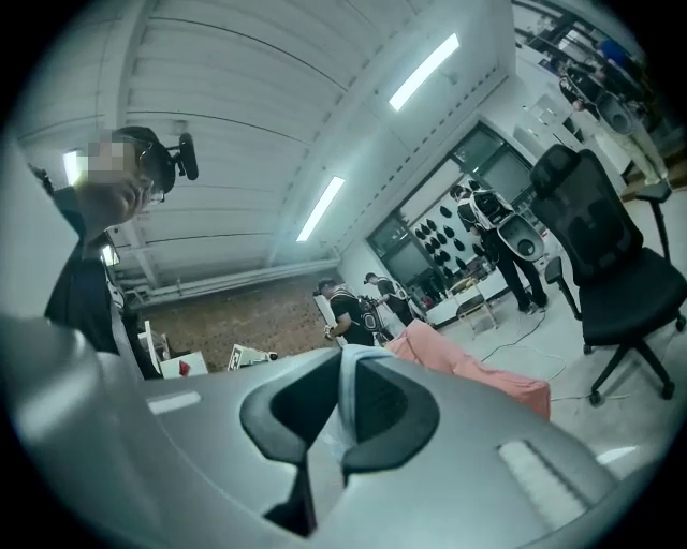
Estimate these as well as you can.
Let me know the depth of pixel 286,130. [centimeters] It's roughly 129cm from the lens.
Give the depth of pixel 340,255 relative to the camera. [centimeters] Close to 413cm.
Tell me the distance between the camera and pixel 206,247. [centimeters] About 191cm.
